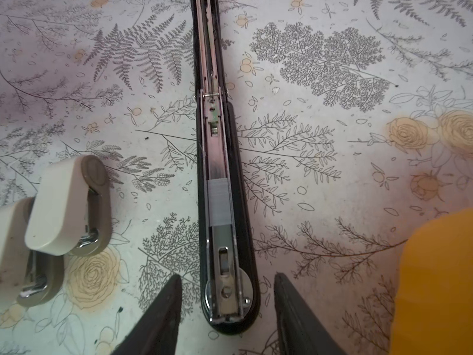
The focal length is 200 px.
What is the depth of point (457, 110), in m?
0.156
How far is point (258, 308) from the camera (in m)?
0.115
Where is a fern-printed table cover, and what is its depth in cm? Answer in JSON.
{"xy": [370, 90], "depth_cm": 16.8}
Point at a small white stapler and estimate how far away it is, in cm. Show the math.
Pixel: (71, 215)
Edge pixels: (68, 159), (68, 252)
Apparent size = 252 - 159 = 93 px
Physical size ~ 5.7 cm
Depth = focal length * physical size / apparent size = 200 * 5.7 / 93 = 12.3 cm
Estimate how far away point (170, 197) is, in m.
0.152
